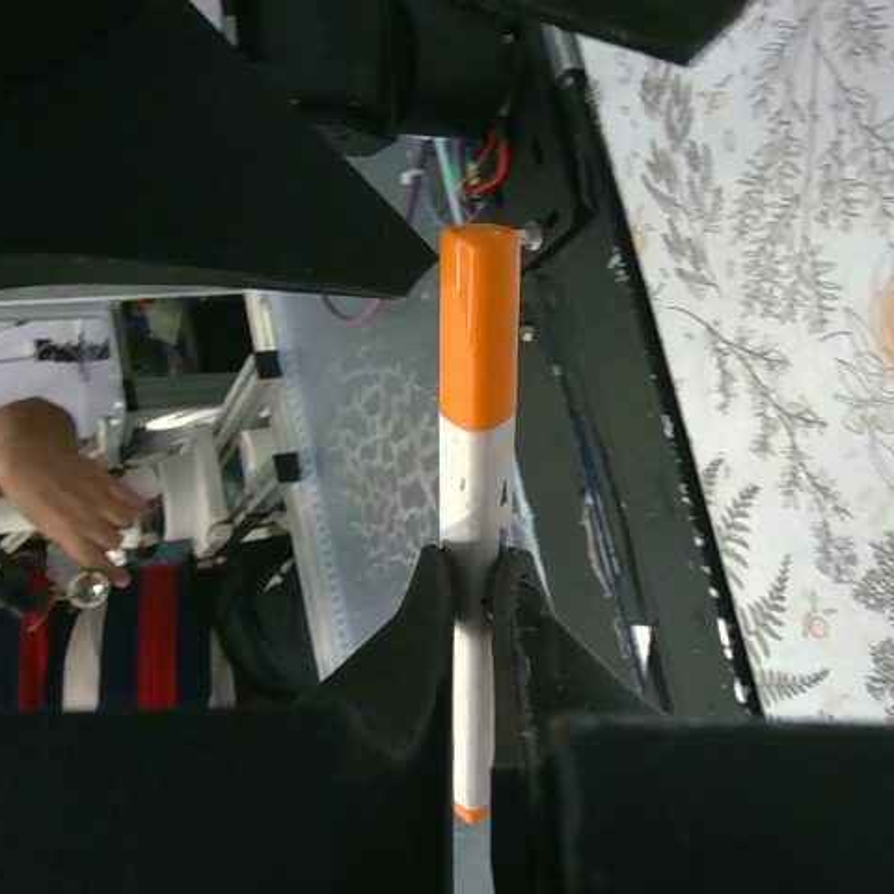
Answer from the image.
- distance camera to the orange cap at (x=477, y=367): 12.4 cm.
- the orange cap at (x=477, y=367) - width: 1.2 cm.
